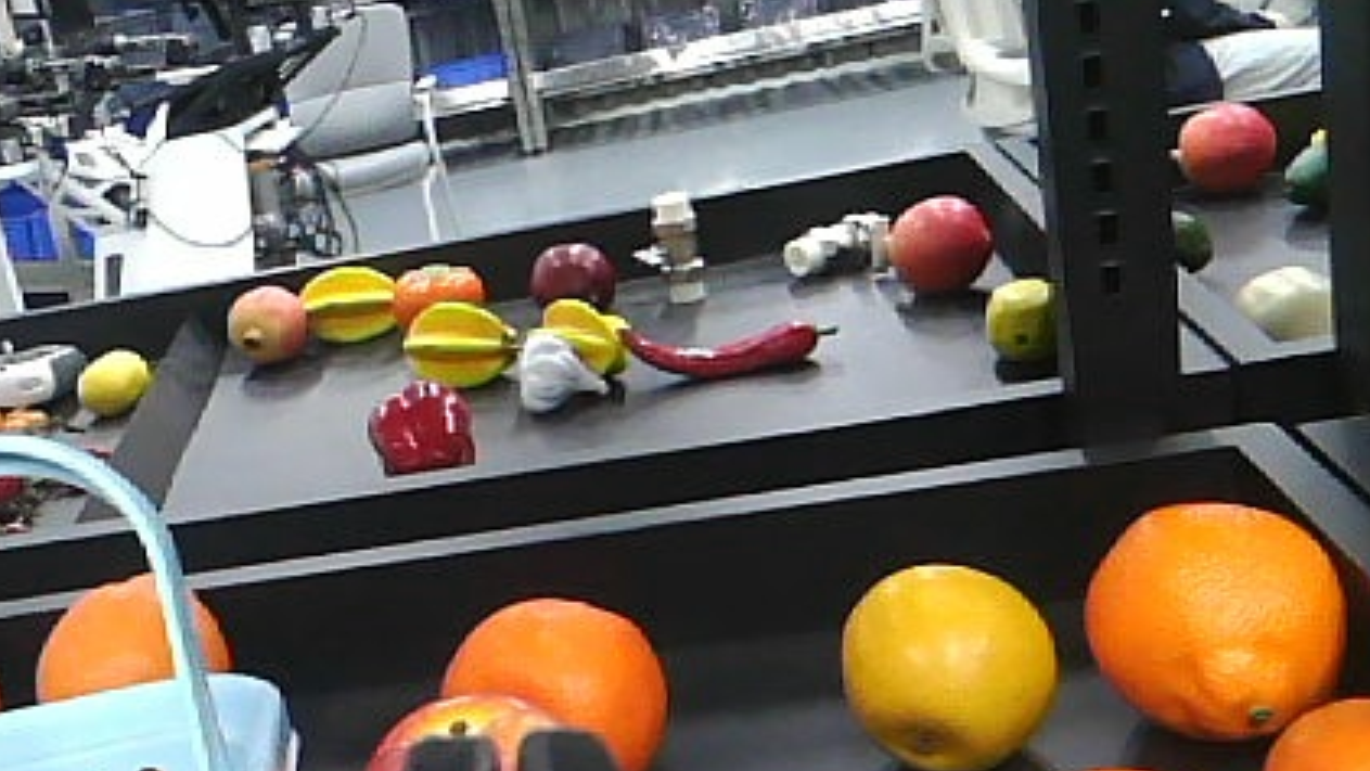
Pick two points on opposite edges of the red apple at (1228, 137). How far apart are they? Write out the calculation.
True size ≈ 7.9 cm
Opposite edges: (1228, 102), (1228, 193)
Apparent size = 193 − 102 = 91 px
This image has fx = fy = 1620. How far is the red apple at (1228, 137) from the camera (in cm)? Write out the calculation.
Depth = focal length × true size / apparent size = 1620 × 7.9 / 91 = 140.6 cm
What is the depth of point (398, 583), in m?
0.840
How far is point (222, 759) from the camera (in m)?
0.426
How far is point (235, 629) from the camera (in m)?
0.860
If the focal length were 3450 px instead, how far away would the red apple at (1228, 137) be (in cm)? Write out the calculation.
Depth = focal length × true size / apparent size = 3450 × 7.9 / 91 = 299.5 cm
